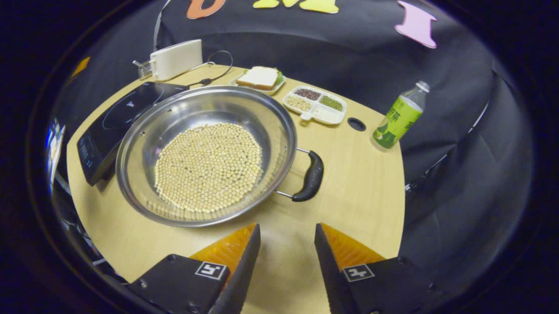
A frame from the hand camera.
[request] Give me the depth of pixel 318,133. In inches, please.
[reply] 13.8 inches.
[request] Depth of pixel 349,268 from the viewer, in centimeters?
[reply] 6.3 centimeters.
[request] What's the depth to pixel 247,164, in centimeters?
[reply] 24.4 centimeters.
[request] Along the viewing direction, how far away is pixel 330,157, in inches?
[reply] 12.1 inches.
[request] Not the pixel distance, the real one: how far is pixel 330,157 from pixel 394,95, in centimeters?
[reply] 48.1 centimeters.
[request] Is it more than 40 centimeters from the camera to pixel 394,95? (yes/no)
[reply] Yes.
